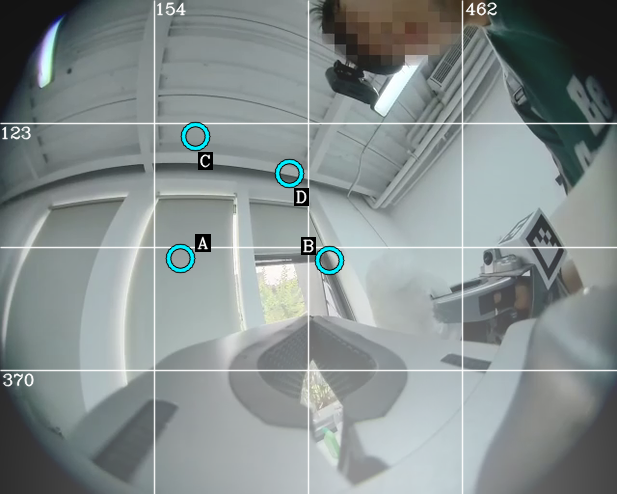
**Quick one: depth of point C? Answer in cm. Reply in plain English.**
The scene depth at point C is 96.8 cm.

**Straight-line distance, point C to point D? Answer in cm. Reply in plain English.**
Taking depth into account, point C and point D are 101.3 cm apart.

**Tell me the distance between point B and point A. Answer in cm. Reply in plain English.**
Point A lies at a distance from point B of about 123.7 cm.

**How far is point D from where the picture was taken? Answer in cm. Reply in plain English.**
Looking through the camera, point D is about 144.6 cm away.

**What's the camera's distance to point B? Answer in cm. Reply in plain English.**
From the viewpoint of this photo, point B is 139.3 cm away.

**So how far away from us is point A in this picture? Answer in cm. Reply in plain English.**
In camera coordinates, point A has a depth of 81.8 cm.

